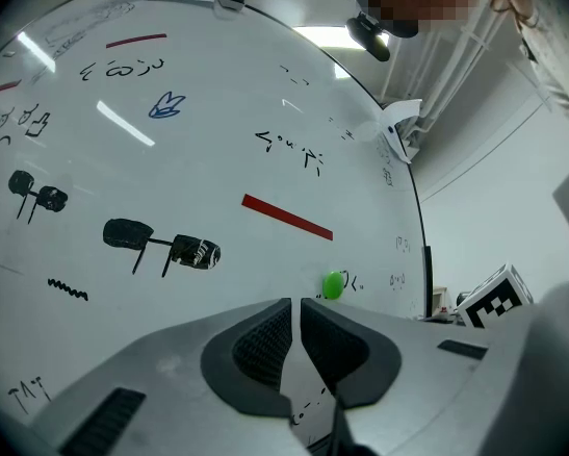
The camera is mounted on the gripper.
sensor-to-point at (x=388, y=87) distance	62 in
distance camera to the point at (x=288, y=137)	6 in
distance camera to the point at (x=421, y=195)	85 in
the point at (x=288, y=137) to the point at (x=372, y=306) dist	10 in
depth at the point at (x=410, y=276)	12 in
